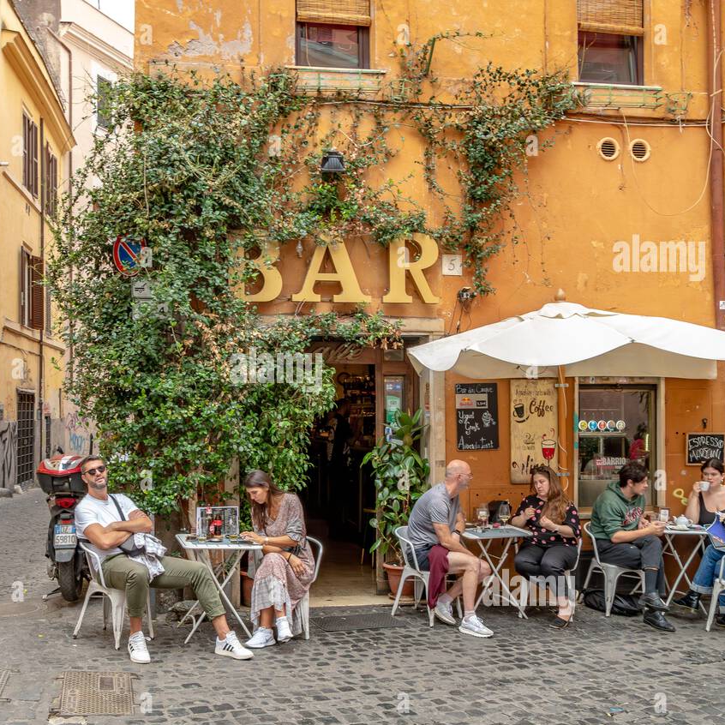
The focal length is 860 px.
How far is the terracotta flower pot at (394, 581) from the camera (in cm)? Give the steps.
Endpoints: (391, 562), (391, 599)
Real size ≈ 33.3 cm
Apparent size = 599 - 562 = 37 px
Depth = focal length × real size / apparent size = 860 × 33.3 / 37 = 774.0 cm
